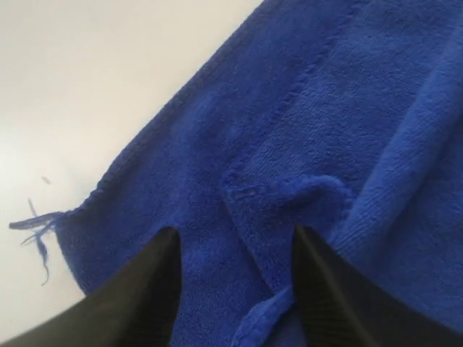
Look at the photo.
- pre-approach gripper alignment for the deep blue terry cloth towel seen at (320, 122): right: 3.8 centimeters; up: 3.1 centimeters
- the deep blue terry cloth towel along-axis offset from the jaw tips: 5.2 centimeters
